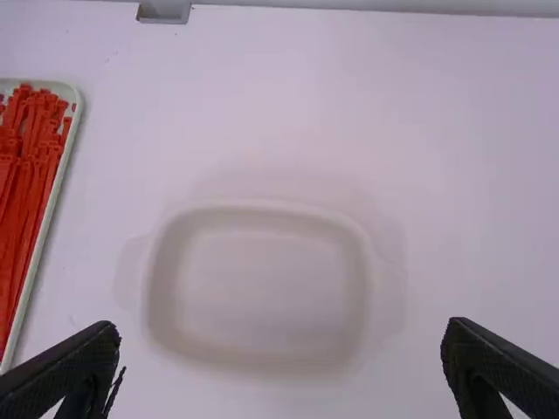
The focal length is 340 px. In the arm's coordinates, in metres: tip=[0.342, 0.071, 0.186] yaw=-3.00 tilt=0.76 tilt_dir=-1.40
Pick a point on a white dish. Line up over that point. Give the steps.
White dish: pixel (262, 279)
Where the gripper would land: (292, 327)
Error right in the picture ≈ -0.026 m
Error up in the picture ≈ 0.041 m
Picture right, in the arm's axes = (cos(yaw), sin(yaw)) = (cos(-3.00), sin(-3.00)) = (-0.990, -0.141)
Picture up, in the arm's axes = (-sin(yaw), cos(yaw)) = (0.141, -0.990)
Move = error right · picture right + error up · picture up = -0.026 · (-0.990, -0.141) + 0.041 · (0.141, -0.990) = (0.032, -0.037) m
Goal = tip + move = (0.342, 0.071) + (0.032, -0.037) = (0.374, 0.034) m
Length of the move = √(0.032² + (-0.037)²) = 0.049 m
Lined up before moving (within 0.02 m)? 0.049 ≥ 0.02, so no
